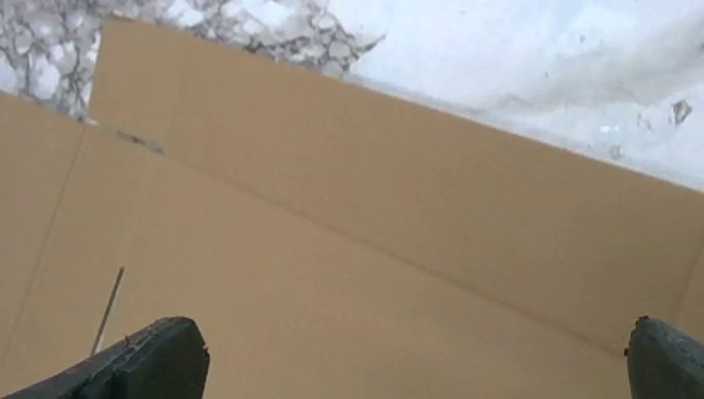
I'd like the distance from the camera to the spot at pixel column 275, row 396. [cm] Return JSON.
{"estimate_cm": 31.5}
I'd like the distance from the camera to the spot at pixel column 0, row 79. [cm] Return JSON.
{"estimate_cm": 48.0}
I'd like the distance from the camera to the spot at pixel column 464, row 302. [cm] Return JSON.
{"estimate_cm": 27.4}
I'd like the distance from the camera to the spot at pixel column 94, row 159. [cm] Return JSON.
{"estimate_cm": 41.2}
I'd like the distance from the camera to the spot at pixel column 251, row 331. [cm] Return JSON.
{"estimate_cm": 33.0}
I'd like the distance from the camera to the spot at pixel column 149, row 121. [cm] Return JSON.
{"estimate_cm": 39.3}
